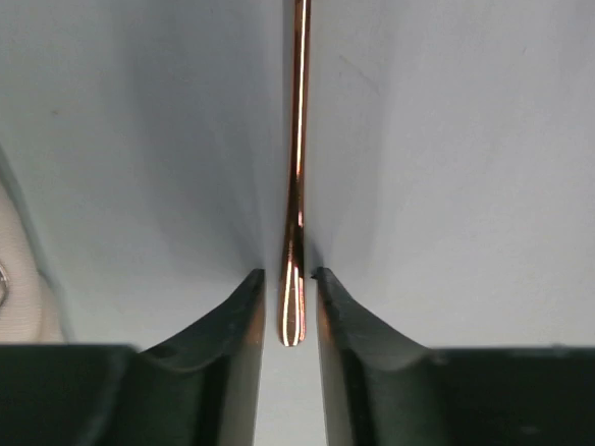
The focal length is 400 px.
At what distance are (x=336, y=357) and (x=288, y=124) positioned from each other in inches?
2.75

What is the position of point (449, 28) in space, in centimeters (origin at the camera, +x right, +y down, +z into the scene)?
(4.2, -5.4, 11.1)

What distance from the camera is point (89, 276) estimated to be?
0.466ft

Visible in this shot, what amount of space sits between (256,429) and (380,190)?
5.54 inches

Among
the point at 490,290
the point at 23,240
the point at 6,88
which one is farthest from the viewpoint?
the point at 490,290

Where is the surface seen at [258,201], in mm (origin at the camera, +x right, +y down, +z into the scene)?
(-13, -7, 133)

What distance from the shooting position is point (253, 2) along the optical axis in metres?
0.10

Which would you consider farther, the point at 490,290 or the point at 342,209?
the point at 490,290

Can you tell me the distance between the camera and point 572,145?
133mm

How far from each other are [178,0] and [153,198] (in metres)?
0.06

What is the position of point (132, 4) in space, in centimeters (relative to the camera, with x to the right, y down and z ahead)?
(-4.2, -5.6, 10.1)

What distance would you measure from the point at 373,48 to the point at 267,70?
30 millimetres

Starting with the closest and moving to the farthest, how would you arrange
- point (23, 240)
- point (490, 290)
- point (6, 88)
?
point (6, 88)
point (23, 240)
point (490, 290)

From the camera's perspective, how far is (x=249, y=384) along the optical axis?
10.0 cm

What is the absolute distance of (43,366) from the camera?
0.03m

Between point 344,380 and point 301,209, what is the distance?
0.07 m

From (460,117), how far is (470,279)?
0.07 meters

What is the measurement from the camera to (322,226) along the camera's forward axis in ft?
0.46

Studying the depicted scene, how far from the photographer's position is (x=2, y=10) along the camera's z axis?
0.324 ft

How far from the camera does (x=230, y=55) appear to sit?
0.11 m

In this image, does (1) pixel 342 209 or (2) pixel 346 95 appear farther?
(1) pixel 342 209

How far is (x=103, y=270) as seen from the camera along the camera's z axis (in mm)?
141
